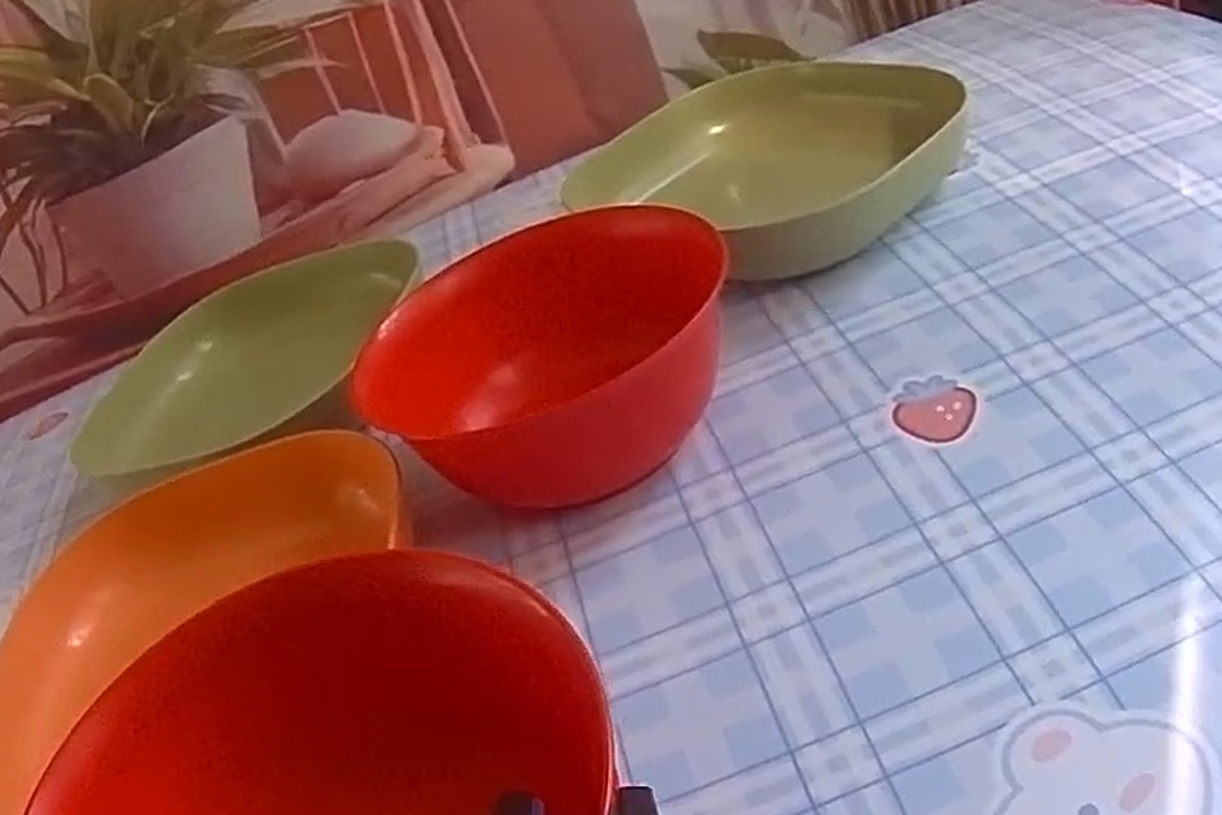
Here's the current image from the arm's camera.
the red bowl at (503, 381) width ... 4.0 in
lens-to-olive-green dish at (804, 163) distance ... 17.3 in
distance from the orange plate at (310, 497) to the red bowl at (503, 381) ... 2.9 in
